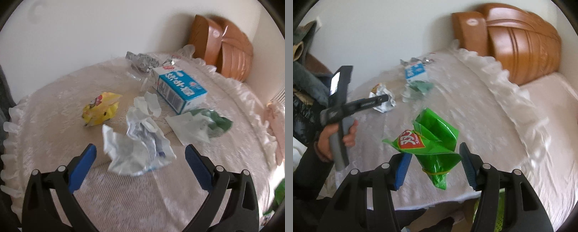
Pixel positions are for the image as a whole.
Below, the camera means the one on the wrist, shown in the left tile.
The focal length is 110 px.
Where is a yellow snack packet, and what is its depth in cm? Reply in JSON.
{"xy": [101, 111], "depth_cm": 15.4}
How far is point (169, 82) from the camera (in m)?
0.181
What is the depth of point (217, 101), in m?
0.222
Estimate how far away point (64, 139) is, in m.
0.153
